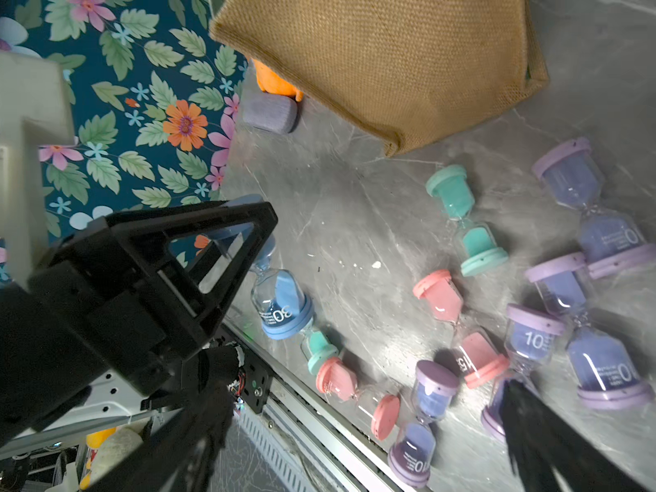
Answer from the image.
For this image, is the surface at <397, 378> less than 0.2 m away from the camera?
Nope
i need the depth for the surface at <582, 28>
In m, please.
The depth is 0.229 m.
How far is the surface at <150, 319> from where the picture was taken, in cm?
The camera is 13.2 cm from the surface at <150, 319>.
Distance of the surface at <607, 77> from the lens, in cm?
Close to 21.4 cm.
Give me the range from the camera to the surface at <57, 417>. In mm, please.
About 132 mm.
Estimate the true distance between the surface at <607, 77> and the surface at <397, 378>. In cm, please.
That's roughly 34.3 cm.
